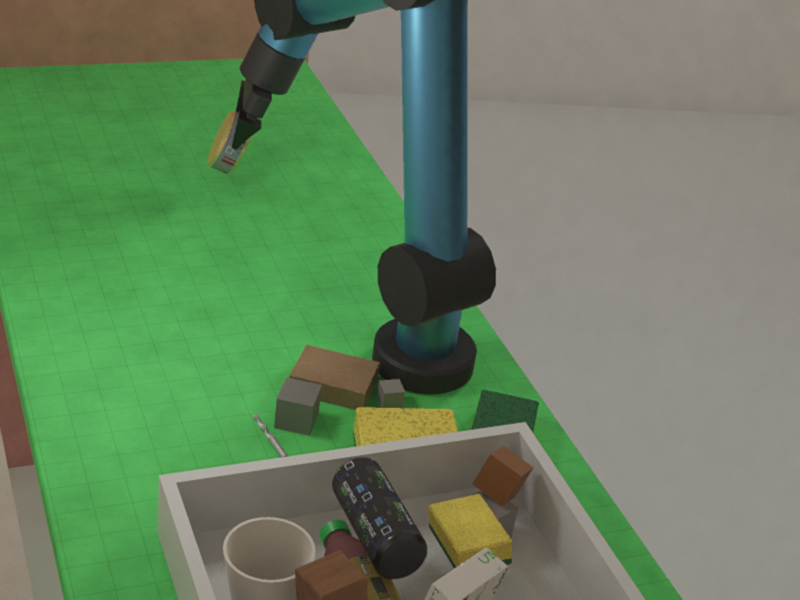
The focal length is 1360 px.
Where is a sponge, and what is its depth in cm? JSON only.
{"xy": [468, 530], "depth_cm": 131.8}
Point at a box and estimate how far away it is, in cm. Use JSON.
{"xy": [337, 376], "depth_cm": 158.8}
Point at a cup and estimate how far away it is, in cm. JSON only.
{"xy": [266, 558], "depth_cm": 131.3}
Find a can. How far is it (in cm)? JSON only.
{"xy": [223, 147], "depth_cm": 186.9}
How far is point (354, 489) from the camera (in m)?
1.316
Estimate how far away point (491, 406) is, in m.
1.571
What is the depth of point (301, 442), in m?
1.523
